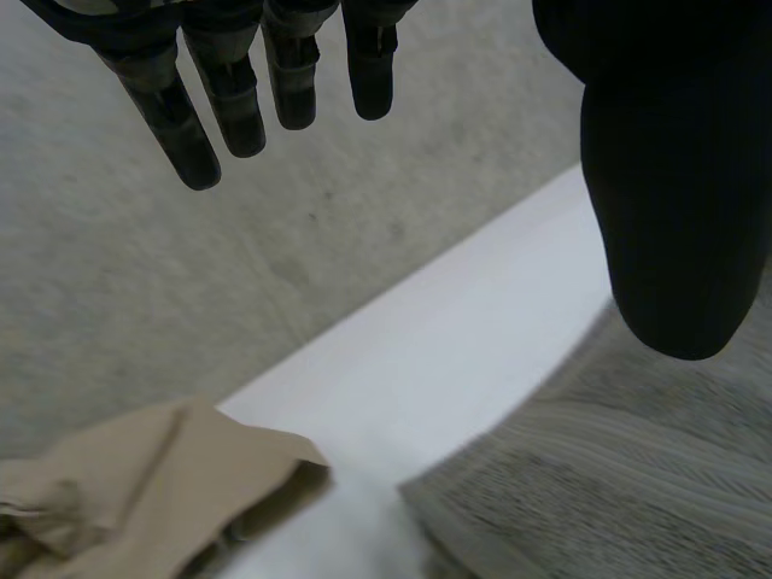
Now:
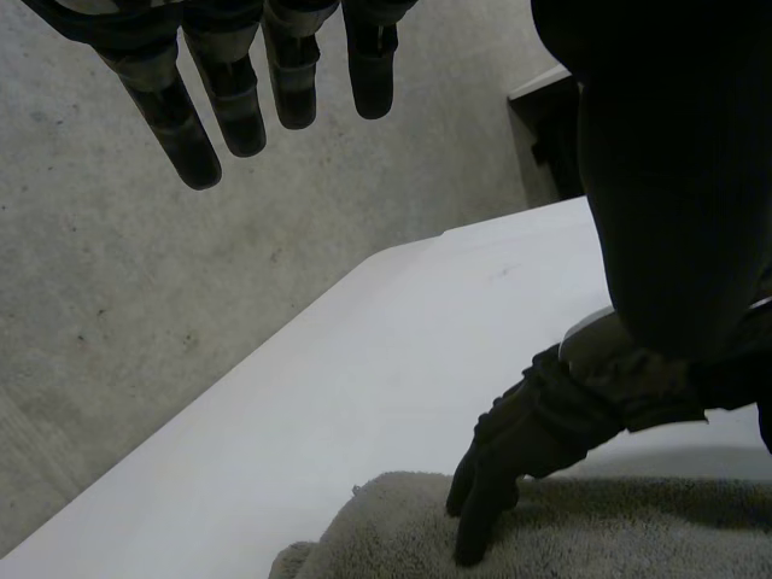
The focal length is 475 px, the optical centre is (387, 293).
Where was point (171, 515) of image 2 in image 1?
[382, 362]
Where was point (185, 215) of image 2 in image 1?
[400, 110]
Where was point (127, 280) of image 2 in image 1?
[349, 168]
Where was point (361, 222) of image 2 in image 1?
[571, 127]
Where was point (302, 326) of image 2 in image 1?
[501, 226]
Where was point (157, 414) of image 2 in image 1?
[366, 291]
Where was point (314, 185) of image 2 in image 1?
[525, 83]
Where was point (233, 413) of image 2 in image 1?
[434, 293]
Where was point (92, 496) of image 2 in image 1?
[316, 346]
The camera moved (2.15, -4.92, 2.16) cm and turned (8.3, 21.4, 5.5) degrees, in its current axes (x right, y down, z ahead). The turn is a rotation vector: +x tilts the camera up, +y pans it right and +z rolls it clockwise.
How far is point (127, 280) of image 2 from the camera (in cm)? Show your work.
Match in image 1: (349, 168)
Lens distortion: small
Corrected for the turn = (349, 168) rotated by (-8.3, -21.4, -5.5) degrees = (149, 244)
Disparity in y = 244 - 280 = -36 px
Pixels from centre = 244 - 293 = -49 px
Depth = (focal length · move down - pixels from centre · move ahead) / disparity = (475 · (-4.92) - (-49) · 2.16) / (-36) = (-2337 - (-105.84)) / (-36) = -2231.16 / (-36) = 62.0 cm
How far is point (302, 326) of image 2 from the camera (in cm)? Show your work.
Match in image 1: (501, 226)
Lens distortion: small
Corrected for the turn = (501, 226) rotated by (-8.3, -21.4, -5.5) degrees = (317, 295)
Disparity in y = 295 - 326 = -31 px
Pixels from centre = 295 - 293 = 2 px
Depth = (focal length · move down - pixels from centre · move ahead) / disparity = (475 · (-4.92) - 2 · 2.16) / (-31) = (-2337 - 4.32) / (-31) = -2341.32 / (-31) = 75.5 cm
